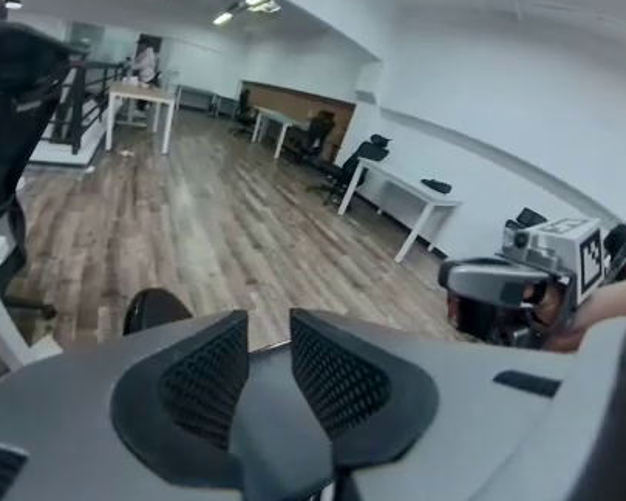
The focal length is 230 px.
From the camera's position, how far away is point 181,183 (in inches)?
63.50

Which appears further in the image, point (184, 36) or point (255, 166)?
point (184, 36)

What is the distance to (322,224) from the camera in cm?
207.9

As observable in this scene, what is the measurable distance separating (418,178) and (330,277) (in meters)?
2.004

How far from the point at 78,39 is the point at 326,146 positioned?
590.9cm

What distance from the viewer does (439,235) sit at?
269.0 cm

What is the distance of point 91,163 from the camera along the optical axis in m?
1.243

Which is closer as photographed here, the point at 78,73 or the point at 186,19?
the point at 78,73

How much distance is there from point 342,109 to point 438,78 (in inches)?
60.95

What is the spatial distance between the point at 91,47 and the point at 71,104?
13.171ft

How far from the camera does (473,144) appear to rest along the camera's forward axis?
2262mm

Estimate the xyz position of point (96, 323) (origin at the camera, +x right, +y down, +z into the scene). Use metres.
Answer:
(-0.816, 0.334, 0.687)

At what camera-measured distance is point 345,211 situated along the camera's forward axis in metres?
2.514

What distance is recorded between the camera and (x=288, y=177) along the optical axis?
103.14 inches

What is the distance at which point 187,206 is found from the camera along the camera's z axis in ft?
4.773

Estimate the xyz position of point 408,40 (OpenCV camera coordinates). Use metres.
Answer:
(1.433, -2.698, 2.330)

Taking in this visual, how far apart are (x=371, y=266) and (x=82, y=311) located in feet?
5.996

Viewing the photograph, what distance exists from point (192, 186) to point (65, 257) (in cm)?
109.8

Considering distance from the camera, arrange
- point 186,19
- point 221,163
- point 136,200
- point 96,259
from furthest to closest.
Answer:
1. point 186,19
2. point 221,163
3. point 136,200
4. point 96,259

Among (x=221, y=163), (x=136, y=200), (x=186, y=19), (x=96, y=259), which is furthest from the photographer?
(x=186, y=19)

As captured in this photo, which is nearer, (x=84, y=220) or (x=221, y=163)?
(x=84, y=220)

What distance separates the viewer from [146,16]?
2376 mm

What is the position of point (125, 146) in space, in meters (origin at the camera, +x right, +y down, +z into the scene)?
(-1.750, -0.930, 1.615)
